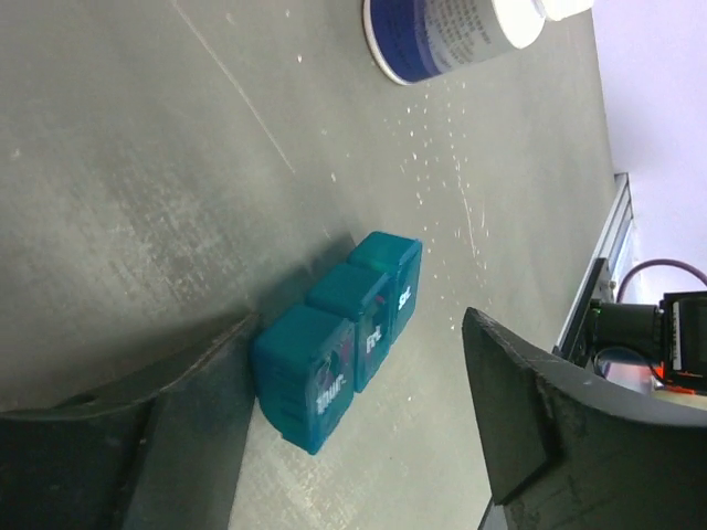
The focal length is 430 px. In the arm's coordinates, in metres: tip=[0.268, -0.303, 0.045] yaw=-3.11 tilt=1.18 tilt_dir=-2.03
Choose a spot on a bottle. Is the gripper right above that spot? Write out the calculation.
Bottle: at (421, 39)
Going straight down, the gripper lands at: (361, 321)
Gap right in the image ≈ 0.037 m
Gap up in the image ≈ 0.120 m
Image right, in the arm's axes = (cos(yaw), sin(yaw)) = (cos(-3.11), sin(-3.11)) = (-1.000, -0.032)
Image up, in the arm's axes = (-sin(yaw), cos(yaw)) = (0.032, -1.000)
Move = gap right · image right + gap up · image up = 0.037 · (-1.000, -0.032) + 0.120 · (0.032, -1.000) = (-0.033, -0.121) m
Target = tip + move = (0.268, -0.303) + (-0.033, -0.121) = (0.235, -0.424) m
Length of the move = √((-0.033)² + (-0.121)²) = 0.125 m
Lined up (within 0.02 m)? 0.125 ≥ 0.02, so no
